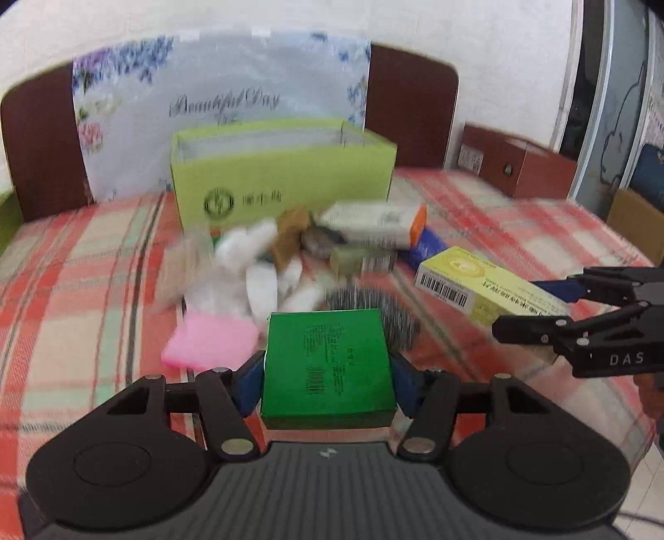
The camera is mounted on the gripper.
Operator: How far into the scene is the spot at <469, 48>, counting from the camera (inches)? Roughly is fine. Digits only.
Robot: 19
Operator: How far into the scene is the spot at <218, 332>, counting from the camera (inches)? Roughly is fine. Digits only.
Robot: 9
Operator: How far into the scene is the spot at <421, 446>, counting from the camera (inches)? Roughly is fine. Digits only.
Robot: 2
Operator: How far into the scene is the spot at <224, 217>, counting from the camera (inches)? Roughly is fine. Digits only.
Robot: 13
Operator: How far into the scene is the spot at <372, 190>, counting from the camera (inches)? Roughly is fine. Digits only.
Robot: 16
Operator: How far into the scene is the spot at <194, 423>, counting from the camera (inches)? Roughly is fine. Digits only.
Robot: 7
